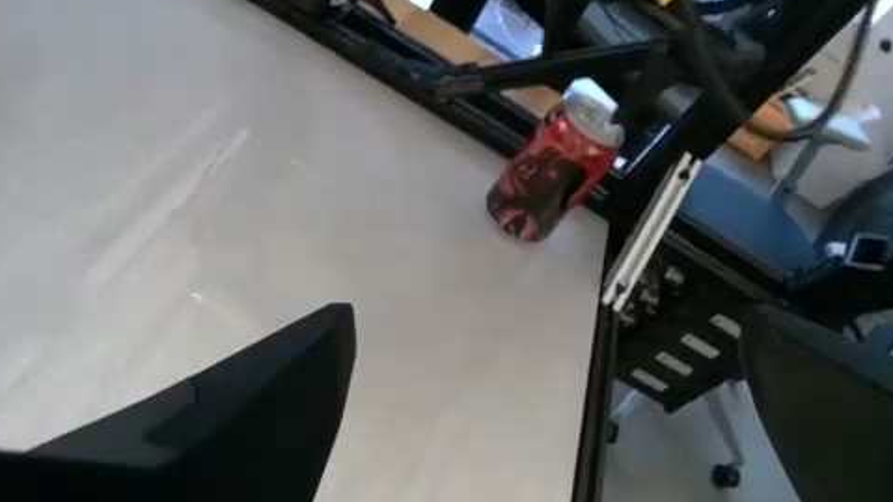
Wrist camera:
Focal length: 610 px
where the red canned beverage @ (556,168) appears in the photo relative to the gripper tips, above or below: above
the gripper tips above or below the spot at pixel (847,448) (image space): above
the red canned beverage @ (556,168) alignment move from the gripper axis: 3.9 centimetres right and 6.4 centimetres down
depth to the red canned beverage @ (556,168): 46.3 centimetres
